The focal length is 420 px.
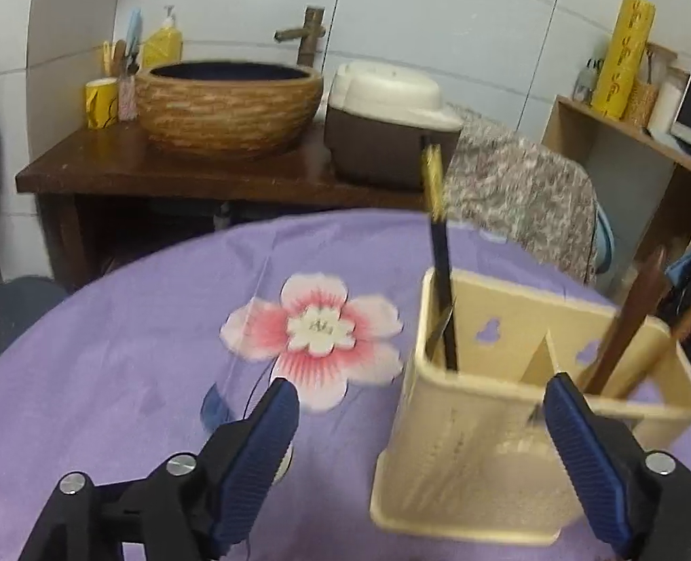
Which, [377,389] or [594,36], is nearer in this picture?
[377,389]

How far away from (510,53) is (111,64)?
1.069 meters

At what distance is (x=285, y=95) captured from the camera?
648mm

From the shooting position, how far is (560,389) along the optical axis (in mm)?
97

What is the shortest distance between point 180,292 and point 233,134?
0.366 meters

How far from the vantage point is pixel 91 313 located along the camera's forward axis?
340 mm

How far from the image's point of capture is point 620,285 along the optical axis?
38.69 inches

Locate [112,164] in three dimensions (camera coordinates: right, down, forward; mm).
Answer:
(-426, -199, 641)

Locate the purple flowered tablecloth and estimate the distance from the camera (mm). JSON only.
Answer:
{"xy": [149, 360], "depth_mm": 312}

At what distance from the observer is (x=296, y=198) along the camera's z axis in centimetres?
67.2

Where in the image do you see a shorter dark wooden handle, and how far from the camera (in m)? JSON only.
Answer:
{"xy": [628, 323], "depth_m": 0.174}

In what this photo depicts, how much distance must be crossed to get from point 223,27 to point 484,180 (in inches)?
29.57

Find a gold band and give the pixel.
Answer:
[434, 184]

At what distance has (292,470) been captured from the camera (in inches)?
10.07

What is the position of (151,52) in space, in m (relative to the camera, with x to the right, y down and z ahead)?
(-0.497, -0.536, 0.824)

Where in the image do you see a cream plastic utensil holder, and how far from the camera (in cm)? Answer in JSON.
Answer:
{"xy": [489, 428], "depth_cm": 15.2}

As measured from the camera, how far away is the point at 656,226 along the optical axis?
0.867 metres

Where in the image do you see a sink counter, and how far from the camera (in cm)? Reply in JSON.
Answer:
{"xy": [217, 170], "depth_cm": 66.0}

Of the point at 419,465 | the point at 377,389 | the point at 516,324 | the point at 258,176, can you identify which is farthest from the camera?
the point at 258,176

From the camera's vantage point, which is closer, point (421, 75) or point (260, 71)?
point (421, 75)

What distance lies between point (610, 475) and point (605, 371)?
14.9cm

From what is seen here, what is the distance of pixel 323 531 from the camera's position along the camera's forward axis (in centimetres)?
22.3
